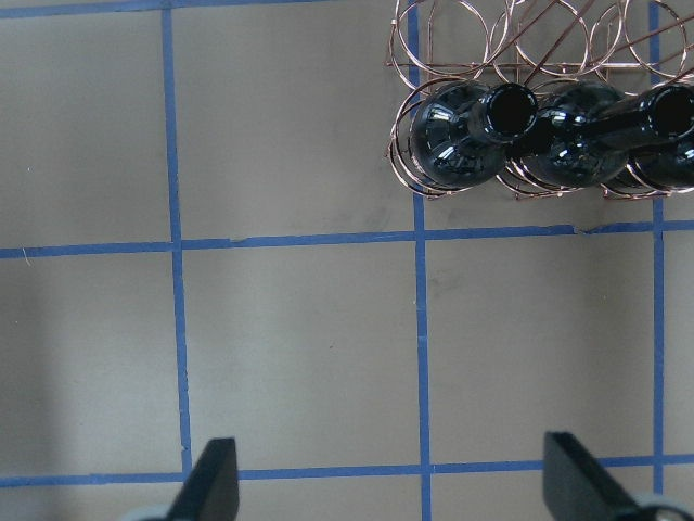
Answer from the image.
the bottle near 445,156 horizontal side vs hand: right
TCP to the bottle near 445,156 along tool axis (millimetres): 187
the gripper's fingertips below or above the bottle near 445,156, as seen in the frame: below
